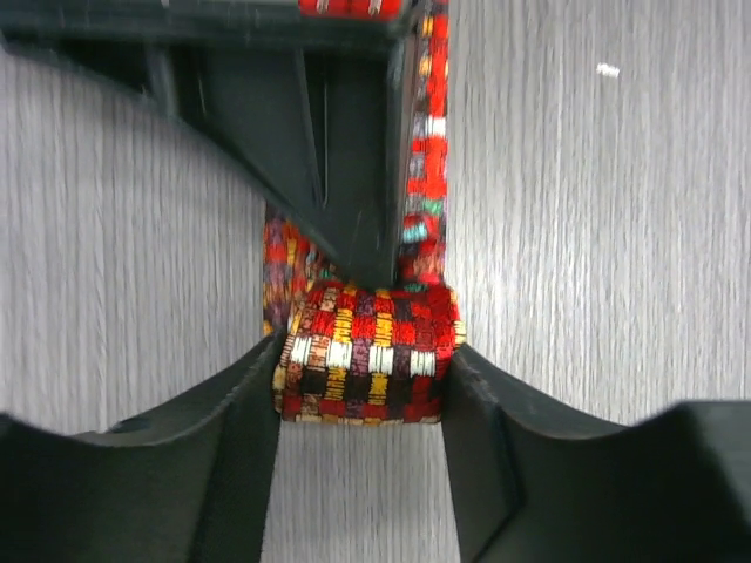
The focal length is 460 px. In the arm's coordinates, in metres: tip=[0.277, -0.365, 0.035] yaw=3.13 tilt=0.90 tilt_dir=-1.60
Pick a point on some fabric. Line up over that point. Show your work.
Fabric: at (319, 387)
Spot straight below the gripper: (366, 340)
Offset right in the picture ≈ -0.013 m
Offset up in the picture ≈ -0.009 m
Picture right, in the arm's axes = (cos(yaw), sin(yaw)) = (cos(3.13), sin(3.13)) = (-1.000, 0.012)
Picture up, in the arm's axes = (-sin(yaw), cos(yaw)) = (-0.012, -1.000)
Move = offset right · picture right + offset up · picture up = -0.013 · (-1.000, 0.012) + (-0.009) · (-0.012, -1.000) = (0.013, 0.009) m
New position = tip + move = (0.277, -0.365) + (0.013, 0.009) = (0.290, -0.356) m
Length of the move = √(0.013² + 0.009²) = 0.016 m
Lined up before the move (within 0.02 m)? 0.016 < 0.02, so yes
